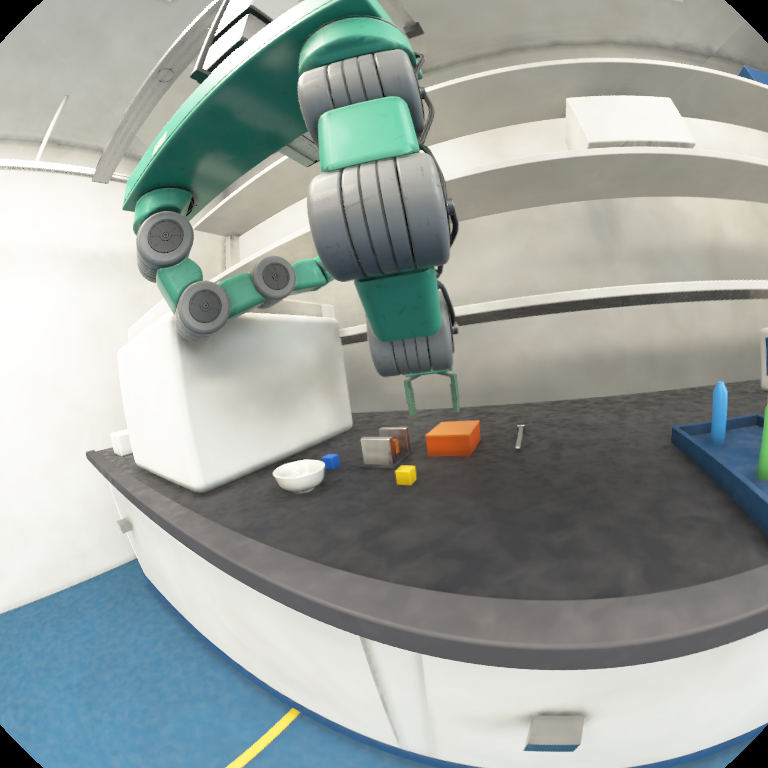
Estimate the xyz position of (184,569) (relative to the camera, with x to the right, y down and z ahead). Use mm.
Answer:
(-593, 551, 669)

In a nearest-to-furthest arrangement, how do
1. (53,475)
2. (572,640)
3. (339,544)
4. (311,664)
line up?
(572,640) < (339,544) < (311,664) < (53,475)

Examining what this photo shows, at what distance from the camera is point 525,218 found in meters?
1.32

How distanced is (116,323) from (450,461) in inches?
89.55

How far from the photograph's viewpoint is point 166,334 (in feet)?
1.79

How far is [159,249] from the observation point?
1.354 ft

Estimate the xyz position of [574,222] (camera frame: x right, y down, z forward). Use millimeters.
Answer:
(960, -814, 1206)

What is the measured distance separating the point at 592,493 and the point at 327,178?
523 millimetres

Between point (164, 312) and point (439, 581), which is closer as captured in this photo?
point (439, 581)

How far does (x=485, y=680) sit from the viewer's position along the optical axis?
10.45 inches

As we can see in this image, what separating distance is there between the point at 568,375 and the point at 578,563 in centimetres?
132.2

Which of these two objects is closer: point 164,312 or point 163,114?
point 164,312

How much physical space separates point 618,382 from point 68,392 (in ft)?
10.32

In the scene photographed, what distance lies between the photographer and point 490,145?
131.5cm

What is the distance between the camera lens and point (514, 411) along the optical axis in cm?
104.3

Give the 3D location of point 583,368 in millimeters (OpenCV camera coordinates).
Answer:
(980, -76, 1303)

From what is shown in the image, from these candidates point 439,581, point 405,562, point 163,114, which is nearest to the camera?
point 439,581

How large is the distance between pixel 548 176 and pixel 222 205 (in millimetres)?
1596

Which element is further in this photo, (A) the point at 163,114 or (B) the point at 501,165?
(A) the point at 163,114

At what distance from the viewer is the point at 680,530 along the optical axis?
218mm

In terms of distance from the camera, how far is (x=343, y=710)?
446mm

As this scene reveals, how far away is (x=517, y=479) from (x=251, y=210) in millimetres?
1867

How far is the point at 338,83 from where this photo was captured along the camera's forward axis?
0.19 m
